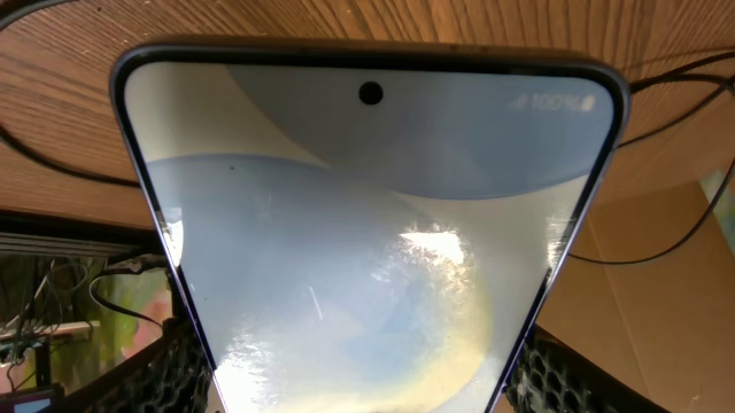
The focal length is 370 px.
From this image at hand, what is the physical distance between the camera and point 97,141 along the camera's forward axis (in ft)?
0.761

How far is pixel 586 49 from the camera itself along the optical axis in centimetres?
23.6

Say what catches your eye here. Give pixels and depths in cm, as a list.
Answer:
- phone [368, 230]: 6.7 cm

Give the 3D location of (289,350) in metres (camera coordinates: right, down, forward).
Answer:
(-0.018, 0.033, 0.085)

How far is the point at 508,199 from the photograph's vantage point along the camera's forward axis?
0.063m

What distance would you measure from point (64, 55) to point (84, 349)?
1358 mm

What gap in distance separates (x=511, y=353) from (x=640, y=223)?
869mm

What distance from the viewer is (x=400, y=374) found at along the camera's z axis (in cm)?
9.1

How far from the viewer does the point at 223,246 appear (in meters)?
0.069

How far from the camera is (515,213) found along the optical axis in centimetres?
6.4

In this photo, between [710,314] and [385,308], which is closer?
[385,308]

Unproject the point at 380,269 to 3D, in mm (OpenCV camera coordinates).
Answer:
(2, 12, 72)

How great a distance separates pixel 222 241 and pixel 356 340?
37 mm

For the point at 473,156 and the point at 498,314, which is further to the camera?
the point at 498,314

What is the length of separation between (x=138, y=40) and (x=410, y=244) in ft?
0.551

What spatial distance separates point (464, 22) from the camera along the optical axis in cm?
19.2

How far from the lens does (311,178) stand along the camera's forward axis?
2.41 inches

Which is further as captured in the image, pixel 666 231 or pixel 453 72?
pixel 666 231
